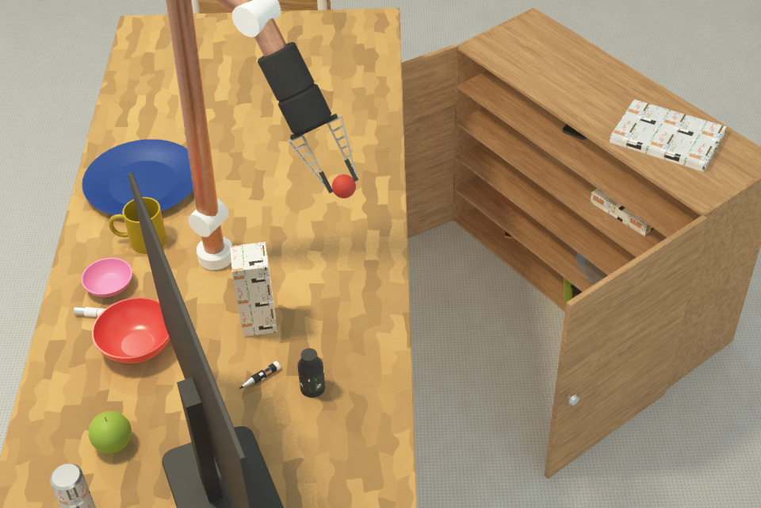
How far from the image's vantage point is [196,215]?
7.499 ft

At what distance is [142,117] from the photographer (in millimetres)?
2756

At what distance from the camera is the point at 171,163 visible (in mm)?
2621

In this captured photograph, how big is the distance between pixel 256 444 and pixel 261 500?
118 mm

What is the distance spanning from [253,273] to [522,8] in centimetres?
265.3

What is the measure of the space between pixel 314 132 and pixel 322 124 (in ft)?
2.38

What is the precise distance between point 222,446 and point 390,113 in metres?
1.26

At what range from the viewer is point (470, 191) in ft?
11.51

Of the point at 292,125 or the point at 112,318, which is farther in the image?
the point at 112,318

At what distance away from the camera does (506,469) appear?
2.96 meters

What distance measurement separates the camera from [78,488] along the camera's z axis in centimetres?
187.3

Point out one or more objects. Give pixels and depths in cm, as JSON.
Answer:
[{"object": "bowl", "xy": [131, 330], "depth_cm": 226.5}, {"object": "marker", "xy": [261, 374], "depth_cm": 216.4}]

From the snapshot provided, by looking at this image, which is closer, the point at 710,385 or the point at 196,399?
the point at 196,399

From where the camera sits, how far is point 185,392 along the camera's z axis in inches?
70.98

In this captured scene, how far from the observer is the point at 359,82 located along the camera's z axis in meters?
2.83

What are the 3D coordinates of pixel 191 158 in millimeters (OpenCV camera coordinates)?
(-362, -183, 2185)

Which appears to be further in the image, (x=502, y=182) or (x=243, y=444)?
(x=502, y=182)

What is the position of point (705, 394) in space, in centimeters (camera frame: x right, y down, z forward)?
(88.6, 38.2, 310.9)
